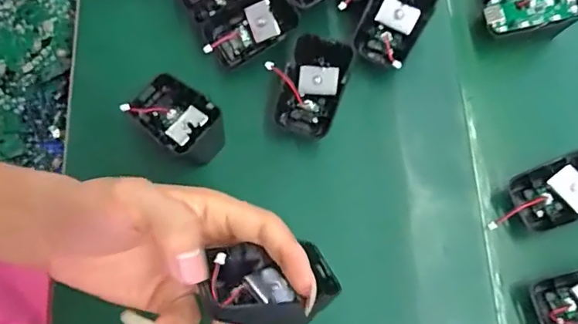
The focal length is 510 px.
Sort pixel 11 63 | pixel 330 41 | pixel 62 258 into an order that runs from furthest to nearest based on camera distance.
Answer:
pixel 11 63 → pixel 330 41 → pixel 62 258

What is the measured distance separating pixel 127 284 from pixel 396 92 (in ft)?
0.731

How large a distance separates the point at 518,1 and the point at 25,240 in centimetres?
37.7

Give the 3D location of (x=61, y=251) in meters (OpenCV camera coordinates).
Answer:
(-0.122, 0.048, 0.271)

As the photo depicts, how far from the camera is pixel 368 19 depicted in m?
0.372

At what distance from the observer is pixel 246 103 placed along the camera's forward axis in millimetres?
385

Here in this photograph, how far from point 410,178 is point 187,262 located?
0.619ft

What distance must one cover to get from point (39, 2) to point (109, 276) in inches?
27.76

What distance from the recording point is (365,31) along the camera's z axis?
37.7 cm

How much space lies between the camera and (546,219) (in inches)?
13.68

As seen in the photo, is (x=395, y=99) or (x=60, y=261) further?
(x=395, y=99)

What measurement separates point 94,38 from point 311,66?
19.7 centimetres

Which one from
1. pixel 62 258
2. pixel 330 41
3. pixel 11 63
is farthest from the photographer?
pixel 11 63

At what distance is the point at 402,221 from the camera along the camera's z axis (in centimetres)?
35.3

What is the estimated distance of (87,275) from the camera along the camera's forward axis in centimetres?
27.7

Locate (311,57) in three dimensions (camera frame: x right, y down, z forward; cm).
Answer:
(1.6, -7.4, 35.8)

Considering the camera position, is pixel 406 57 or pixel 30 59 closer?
pixel 406 57

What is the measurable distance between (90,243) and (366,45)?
24.0 centimetres

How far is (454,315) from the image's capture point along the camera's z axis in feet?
1.070

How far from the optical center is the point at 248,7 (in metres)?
0.373

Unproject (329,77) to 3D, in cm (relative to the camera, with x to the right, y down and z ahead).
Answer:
(3.0, -6.2, 37.0)

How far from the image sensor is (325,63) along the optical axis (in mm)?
358

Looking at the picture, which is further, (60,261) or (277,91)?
(277,91)
